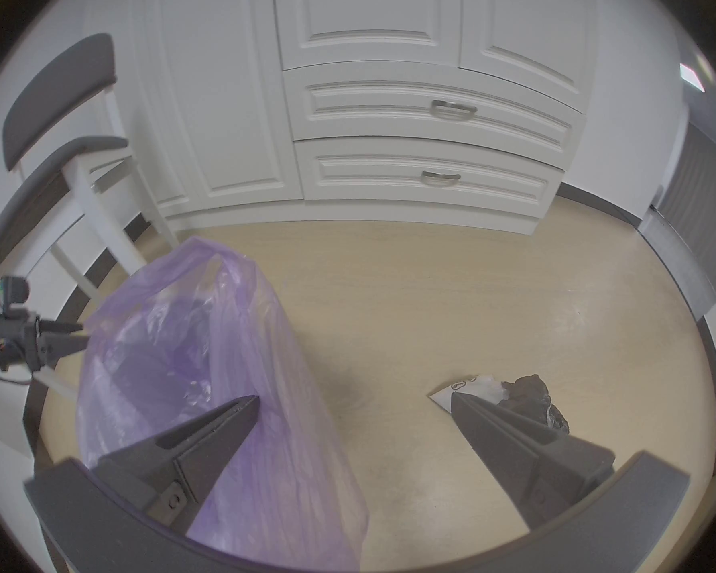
Estimate the camera's range to the surface at 342,464.
1. 0.120 metres
2. 0.057 metres
3. 0.250 metres
3. 0.250 metres
The surface at 425,404 is less than 0.4 metres from camera, true?
1. Yes
2. No
1. Yes
Distance from camera to the surface at 532,239 minus distance to the surface at 367,473: what is it?
1. 0.805 metres
2. 0.368 metres
2. 0.368 metres
What depth would a depth sensor at the camera report for the surface at 175,201?
1. 0.602 metres
2. 0.974 metres
3. 0.372 metres
4. 1.576 metres
1. 0.602 metres
Distance of the surface at 487,272 from the lens?
1. 0.503 metres
2. 1.004 metres
3. 0.252 metres
4. 2.003 metres
1. 0.503 metres
Estimate the distance between the camera and the surface at 431,427.
1. 0.626 metres
2. 0.931 metres
3. 0.283 metres
4. 0.420 metres
3. 0.283 metres
Not the pixel distance, the real one: how far is the surface at 367,473 from the surface at 431,427?
1. 0.184 metres
2. 0.123 metres
2. 0.123 metres
